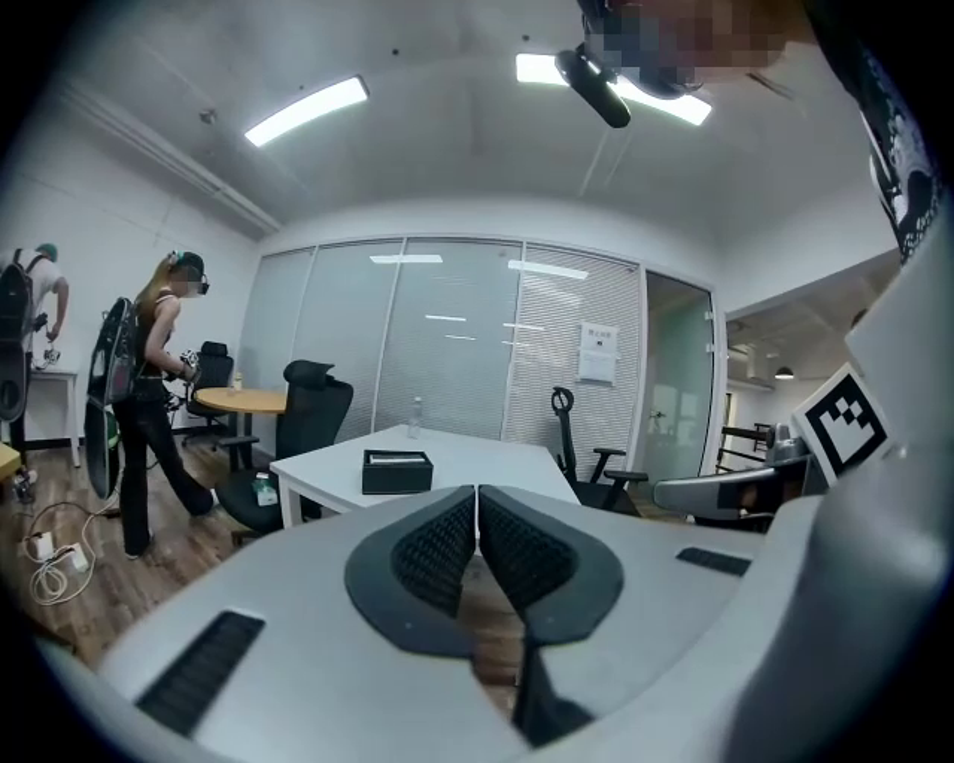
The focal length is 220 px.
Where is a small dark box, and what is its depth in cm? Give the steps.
Position in the image: (398, 474)
Opposite edges: (362, 472), (433, 472)
Apparent size = 433 − 362 = 71 px
Actual size ≈ 20.0 cm
Depth = focal length × actual size / apparent size = 220 × 20.0 / 71 = 62.0 cm
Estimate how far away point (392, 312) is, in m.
1.84
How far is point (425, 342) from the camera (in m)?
1.80
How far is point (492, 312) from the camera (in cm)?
176.3
